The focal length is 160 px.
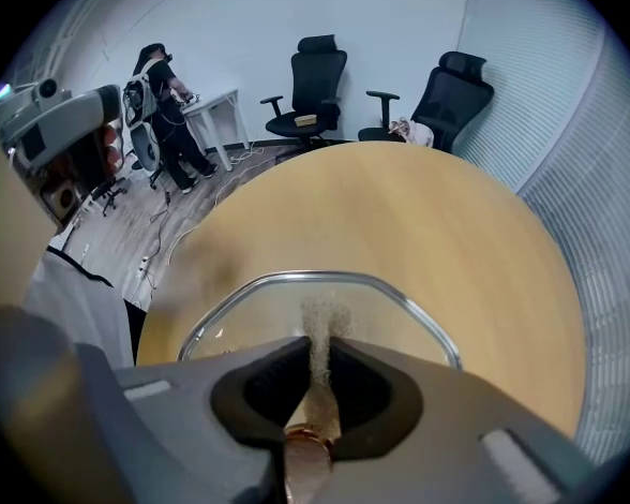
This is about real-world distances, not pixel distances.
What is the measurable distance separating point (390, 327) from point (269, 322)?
0.412ft

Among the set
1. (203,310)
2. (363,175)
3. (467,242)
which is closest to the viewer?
(203,310)

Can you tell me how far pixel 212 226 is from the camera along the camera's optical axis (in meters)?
0.23

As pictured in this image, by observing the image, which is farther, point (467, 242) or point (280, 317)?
point (467, 242)

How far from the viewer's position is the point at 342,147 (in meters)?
0.32

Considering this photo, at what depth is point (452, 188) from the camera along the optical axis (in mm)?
261

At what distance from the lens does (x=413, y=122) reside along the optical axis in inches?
33.36

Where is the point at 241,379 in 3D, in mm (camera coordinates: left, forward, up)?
(33, 57, -56)

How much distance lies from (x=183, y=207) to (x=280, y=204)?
174.7 centimetres

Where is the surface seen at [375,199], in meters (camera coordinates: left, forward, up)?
(-0.094, 0.239, 0.082)

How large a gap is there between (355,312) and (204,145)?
2.80 metres

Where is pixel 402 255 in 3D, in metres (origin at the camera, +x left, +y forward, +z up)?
(-0.111, 0.191, -0.004)

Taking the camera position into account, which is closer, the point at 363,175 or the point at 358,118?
the point at 363,175

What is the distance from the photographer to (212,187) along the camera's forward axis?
1474 mm

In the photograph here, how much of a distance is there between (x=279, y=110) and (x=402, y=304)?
1.81 m

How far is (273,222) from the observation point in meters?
0.22

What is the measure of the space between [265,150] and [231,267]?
6.682ft

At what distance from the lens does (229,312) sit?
6.37 inches

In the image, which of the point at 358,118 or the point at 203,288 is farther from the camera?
the point at 358,118

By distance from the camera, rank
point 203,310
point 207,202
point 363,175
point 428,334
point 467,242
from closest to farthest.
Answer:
point 428,334 → point 203,310 → point 467,242 → point 363,175 → point 207,202

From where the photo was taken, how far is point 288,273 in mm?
176

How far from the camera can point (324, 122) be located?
110.3 cm

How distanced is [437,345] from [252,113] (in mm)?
2307
